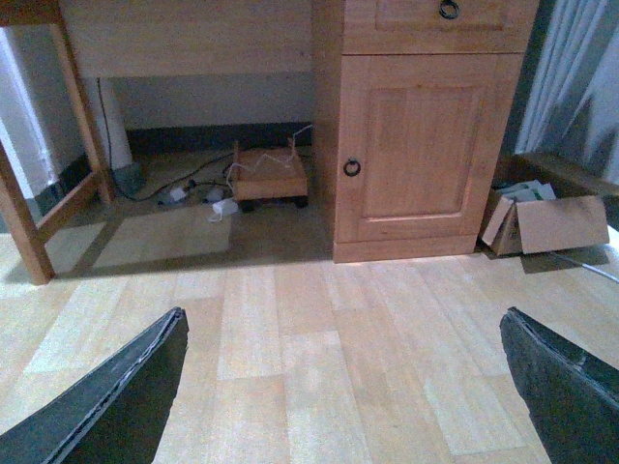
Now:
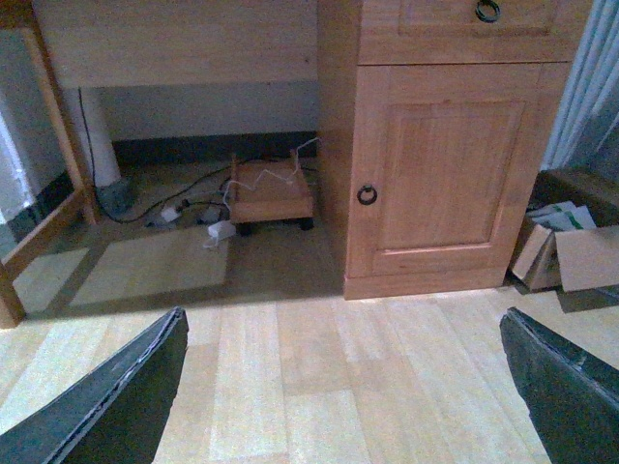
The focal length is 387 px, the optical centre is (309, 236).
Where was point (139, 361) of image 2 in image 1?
on the gripper
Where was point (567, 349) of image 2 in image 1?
on the gripper
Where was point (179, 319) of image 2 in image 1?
on the gripper
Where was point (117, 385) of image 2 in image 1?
on the gripper
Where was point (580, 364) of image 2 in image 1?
on the gripper
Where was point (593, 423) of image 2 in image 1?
on the gripper
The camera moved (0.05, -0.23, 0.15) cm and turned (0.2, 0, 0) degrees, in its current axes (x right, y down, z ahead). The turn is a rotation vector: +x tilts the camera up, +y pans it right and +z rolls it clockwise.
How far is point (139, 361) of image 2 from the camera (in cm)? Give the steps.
Same point in image 1: it moves with the camera, so can't triangulate
Estimated depth ~ 7.8 cm
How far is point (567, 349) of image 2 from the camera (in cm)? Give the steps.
Same point in image 1: it moves with the camera, so can't triangulate
Estimated depth ~ 8.1 cm
